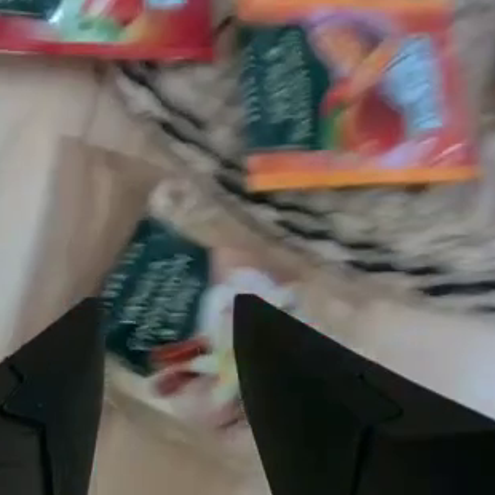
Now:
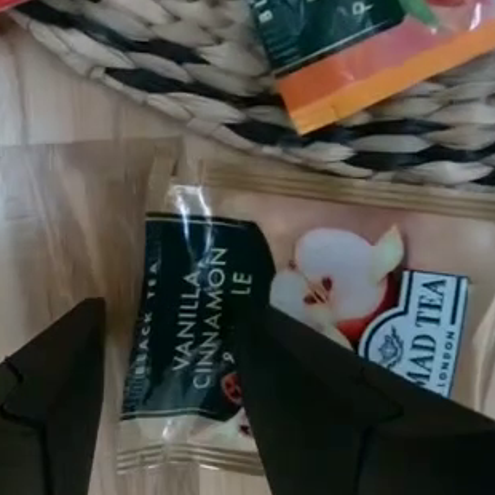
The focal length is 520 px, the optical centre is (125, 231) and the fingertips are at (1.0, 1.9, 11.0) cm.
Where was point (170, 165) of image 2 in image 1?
[169, 189]
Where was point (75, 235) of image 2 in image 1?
[92, 210]
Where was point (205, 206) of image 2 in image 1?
[184, 226]
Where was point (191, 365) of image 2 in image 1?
[139, 325]
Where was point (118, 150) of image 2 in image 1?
[139, 168]
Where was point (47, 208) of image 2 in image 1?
[81, 186]
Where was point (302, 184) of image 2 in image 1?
[244, 238]
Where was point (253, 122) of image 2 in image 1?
[227, 177]
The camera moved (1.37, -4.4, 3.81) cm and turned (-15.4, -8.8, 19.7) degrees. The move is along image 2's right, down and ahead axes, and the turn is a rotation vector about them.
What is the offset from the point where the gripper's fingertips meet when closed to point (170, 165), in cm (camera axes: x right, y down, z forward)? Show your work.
In image 1: (169, 189)
Lens distortion: small
With the camera's turn undone = (169, 189) rotated by (15.4, 8.8, -19.7) degrees = (212, 13)
Parallax in y = 13 - 165 = -152 px
Pixels from centre = 13 - 231 = -218 px
Depth = (focal length * move down - pixels from centre * move ahead) / parallax = (520 * (-4.4) - (-218) * 3.81) / (-152) = (-2288 - (-830.58)) / (-152) = -1457.42 / (-152) = 9.6 cm
Right of the camera = (x - centre x) * depth / focal length = (170 - 125) * 9.6 / 520 = 0.8 cm
Down from the camera = (y - centre y) * depth / focal length = (165 - 231) * 9.6 / 520 = -1.2 cm
Offset = (right, down, depth) - fingertips = (0.8, -1.2, 9.6) - (1.0, 1.9, 11.0) = (-0.2, -3.1, -1.4) cm
Would closing now pinch that exact spot? no
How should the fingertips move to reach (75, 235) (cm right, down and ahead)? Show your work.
In image 1: (92, 210)
Lens distortion: small
With the camera's turn undone = (92, 210) rotated by (15.4, 8.8, -19.7) degrees = (141, 67)
Parallax in y = 67 - 235 = -168 px
Pixels from centre = 67 - 231 = -164 px
Depth = (focal length * move down - pixels from centre * move ahead) / parallax = (520 * (-4.4) - (-164) * 3.81) / (-168) = (-2288 - (-624.84)) / (-168) = -1663.16 / (-168) = 9.9 cm
Right of the camera = (x - centre x) * depth / focal length = (75 - 125) * 9.9 / 520 = -1.0 cm
Down from the camera = (y - centre y) * depth / focal length = (235 - 231) * 9.9 / 520 = 0.1 cm
Offset = (right, down, depth) - fingertips = (-1.0, 0.1, 9.9) - (1.0, 1.9, 11.0) = (-2.0, -1.8, -1.1) cm
Would closing now pinch that exact spot? no
